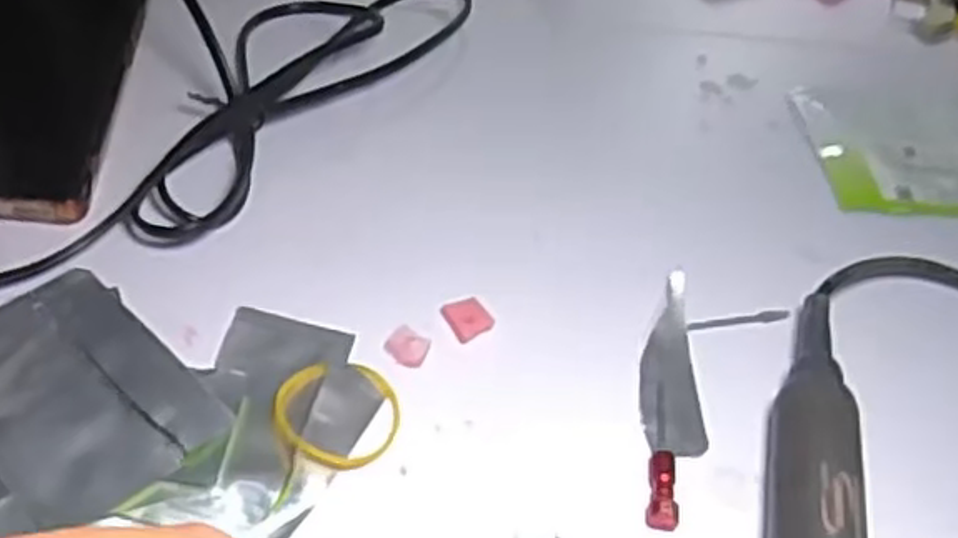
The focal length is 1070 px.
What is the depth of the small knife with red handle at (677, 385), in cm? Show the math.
Endpoints: (664, 292), (677, 523)
Actual size ≈ 7.9 cm
Size in the image = √((677 - 664)² + (523 - 292)²) = 231 px
Distance from the camera = focal length · actual size / size in the image = 1070 · 7.9 / 231 = 36.6 cm
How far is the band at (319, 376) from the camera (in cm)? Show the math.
Endpoints: (271, 416), (401, 416)
Actual size ≈ 4.2 cm
Size in the image = 401 - 271 = 130 px
Distance from the camera = focal length · actual size / size in the image = 1070 · 4.2 / 130 = 34.6 cm
